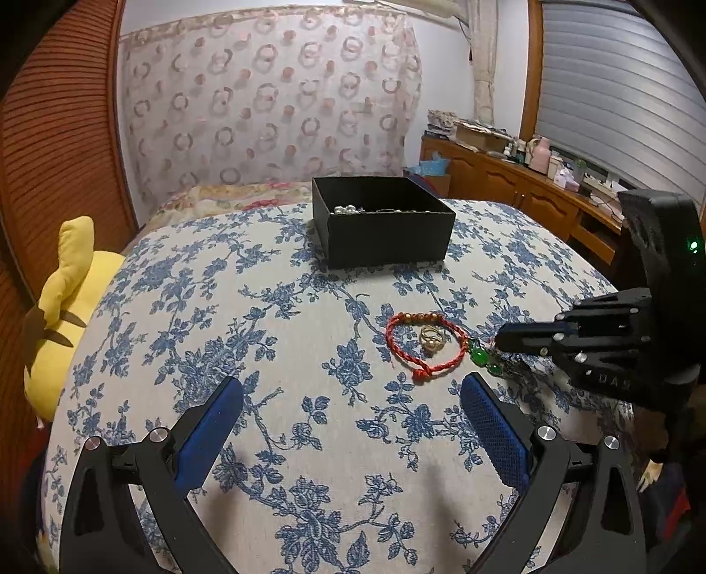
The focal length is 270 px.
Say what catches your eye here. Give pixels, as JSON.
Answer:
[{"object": "bracelet", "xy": [425, 345]}]

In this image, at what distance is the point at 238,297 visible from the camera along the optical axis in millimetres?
223

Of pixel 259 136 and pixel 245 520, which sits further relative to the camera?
pixel 259 136

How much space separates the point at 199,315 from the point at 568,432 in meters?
0.304

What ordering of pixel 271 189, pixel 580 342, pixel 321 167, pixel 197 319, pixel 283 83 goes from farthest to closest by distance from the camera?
1. pixel 321 167
2. pixel 283 83
3. pixel 271 189
4. pixel 197 319
5. pixel 580 342

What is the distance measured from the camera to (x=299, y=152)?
1844 mm

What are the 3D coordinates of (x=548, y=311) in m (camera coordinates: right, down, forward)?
(0.203, 0.012, 0.229)

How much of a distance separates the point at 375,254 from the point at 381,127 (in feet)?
6.899

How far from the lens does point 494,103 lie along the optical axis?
155.6 centimetres

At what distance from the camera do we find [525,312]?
22.8cm

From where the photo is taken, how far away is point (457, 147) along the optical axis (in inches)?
65.83

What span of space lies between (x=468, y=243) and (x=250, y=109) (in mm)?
1970

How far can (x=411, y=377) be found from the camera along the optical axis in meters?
0.172

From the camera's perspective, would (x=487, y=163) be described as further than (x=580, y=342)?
Yes

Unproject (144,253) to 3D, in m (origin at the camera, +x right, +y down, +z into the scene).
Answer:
(-0.276, -0.063, 0.279)

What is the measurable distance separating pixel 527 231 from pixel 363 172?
1963 millimetres

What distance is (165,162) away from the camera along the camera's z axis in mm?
1496

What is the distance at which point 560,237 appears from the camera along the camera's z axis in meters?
1.086
